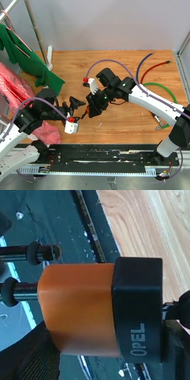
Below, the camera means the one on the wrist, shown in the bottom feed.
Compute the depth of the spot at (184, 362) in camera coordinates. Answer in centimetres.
It's 9.2 centimetres away.
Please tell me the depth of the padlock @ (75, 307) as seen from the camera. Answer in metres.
0.113 metres from the camera.
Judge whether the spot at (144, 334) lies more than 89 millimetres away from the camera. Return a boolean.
True
